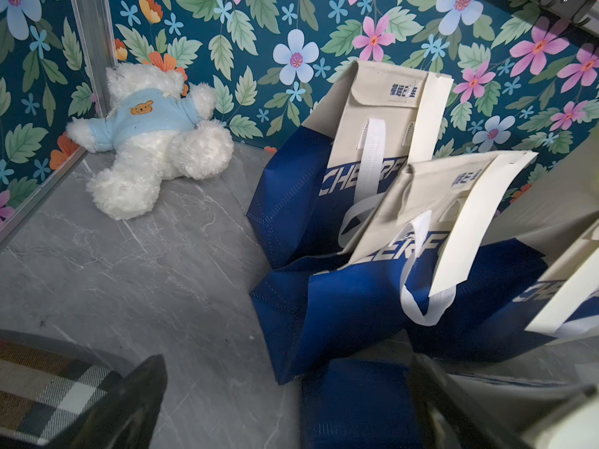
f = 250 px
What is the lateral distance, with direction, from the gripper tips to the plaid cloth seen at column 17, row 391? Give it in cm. left by 21 cm
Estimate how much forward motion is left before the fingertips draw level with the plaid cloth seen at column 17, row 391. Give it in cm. approximately 6 cm
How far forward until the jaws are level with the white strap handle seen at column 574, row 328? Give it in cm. approximately 10 cm
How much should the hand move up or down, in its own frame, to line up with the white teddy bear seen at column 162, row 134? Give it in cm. up by 3 cm
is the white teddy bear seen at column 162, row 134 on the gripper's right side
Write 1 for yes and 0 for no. 0
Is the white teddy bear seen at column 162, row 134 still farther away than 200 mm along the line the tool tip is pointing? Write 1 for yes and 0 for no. 1
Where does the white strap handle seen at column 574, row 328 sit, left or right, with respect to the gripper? right
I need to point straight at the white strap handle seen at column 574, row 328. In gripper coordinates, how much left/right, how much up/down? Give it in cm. right by 26 cm; down by 9 cm
